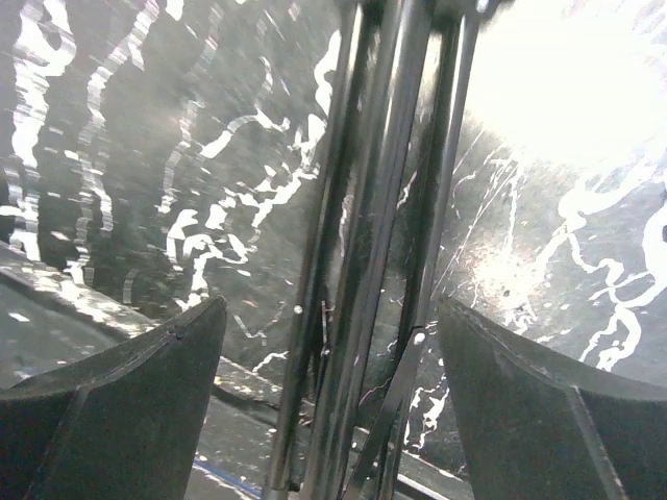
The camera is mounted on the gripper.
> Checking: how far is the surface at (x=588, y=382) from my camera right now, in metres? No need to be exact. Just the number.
0.07
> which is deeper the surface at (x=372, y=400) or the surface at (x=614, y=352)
surface at (x=372, y=400)
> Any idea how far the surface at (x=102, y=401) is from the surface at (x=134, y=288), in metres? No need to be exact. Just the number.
0.20
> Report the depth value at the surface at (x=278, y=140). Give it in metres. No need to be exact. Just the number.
0.21
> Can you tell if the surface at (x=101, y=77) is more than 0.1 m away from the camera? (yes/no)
Yes
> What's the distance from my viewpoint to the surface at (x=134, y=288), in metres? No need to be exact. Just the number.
0.26
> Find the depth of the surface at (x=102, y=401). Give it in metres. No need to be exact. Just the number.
0.07
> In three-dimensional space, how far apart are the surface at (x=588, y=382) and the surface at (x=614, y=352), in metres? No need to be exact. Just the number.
0.17
